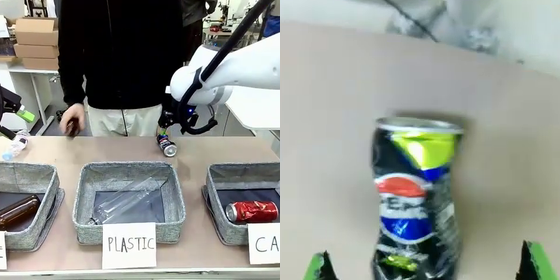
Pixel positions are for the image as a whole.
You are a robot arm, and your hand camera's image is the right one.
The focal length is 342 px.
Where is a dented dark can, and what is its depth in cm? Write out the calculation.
Position in the image: (416, 216)
Edges: (379, 211), (455, 212)
Apparent span = √((455 - 379)² + (212 - 211)²) = 76 px
Actual span ≈ 4.4 cm
Distance = focal length × actual span / apparent span = 342 × 4.4 / 76 = 19.8 cm
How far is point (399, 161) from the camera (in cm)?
17.6
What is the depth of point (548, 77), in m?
0.196
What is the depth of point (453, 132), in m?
0.179
